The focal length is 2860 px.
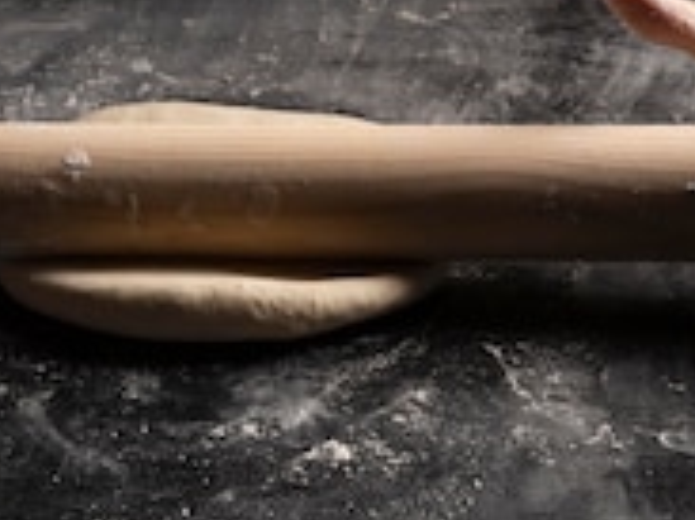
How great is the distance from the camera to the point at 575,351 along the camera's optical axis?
136 cm

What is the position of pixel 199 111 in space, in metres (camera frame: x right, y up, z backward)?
(-0.08, 0.08, -1.48)

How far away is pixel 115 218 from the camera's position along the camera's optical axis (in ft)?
4.46

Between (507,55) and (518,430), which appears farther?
(507,55)

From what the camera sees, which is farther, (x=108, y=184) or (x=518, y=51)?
(x=518, y=51)

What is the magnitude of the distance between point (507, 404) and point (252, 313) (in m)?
0.13

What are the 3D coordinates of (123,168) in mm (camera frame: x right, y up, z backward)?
(-106, 43, -1358)

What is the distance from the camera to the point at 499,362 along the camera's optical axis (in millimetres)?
1346

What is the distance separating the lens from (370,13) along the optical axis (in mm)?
1645

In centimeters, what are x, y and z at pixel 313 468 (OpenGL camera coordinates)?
(-1, -9, -125)

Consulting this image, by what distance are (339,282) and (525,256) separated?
0.10 metres

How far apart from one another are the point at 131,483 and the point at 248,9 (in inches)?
18.9

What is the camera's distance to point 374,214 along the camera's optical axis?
4.49 ft

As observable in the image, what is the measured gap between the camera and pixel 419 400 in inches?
51.7

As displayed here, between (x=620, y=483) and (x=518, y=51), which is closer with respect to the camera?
(x=620, y=483)

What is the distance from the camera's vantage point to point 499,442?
128 centimetres

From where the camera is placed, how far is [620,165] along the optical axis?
4.54 ft

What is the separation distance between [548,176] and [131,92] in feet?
0.92

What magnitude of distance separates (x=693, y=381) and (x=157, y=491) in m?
0.27

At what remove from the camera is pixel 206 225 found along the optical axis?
136 centimetres

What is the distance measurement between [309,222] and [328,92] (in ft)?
0.68
